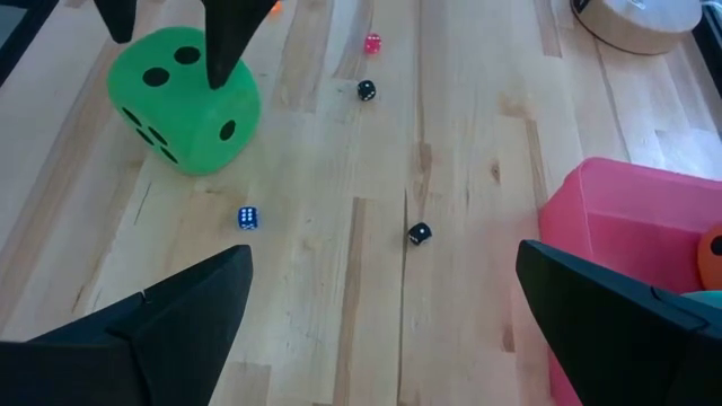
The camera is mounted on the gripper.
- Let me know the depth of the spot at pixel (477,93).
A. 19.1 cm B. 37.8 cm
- B. 37.8 cm
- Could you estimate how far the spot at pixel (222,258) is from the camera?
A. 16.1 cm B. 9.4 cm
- B. 9.4 cm
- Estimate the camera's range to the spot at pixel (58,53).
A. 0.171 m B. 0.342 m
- B. 0.342 m
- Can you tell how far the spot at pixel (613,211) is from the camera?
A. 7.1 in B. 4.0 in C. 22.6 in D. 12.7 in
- D. 12.7 in
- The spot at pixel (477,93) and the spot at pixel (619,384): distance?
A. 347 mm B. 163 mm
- A. 347 mm
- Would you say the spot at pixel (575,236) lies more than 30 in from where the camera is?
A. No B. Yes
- A. No
